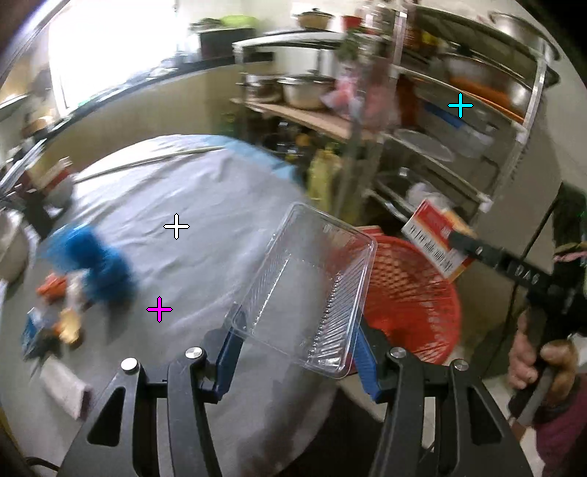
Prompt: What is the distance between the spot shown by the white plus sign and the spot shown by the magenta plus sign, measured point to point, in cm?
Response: 13.2 cm

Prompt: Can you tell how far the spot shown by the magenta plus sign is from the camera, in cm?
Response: 22.0 cm

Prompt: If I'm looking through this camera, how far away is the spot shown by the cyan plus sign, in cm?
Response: 39.4 cm

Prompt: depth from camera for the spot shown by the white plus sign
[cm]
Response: 30.1 cm

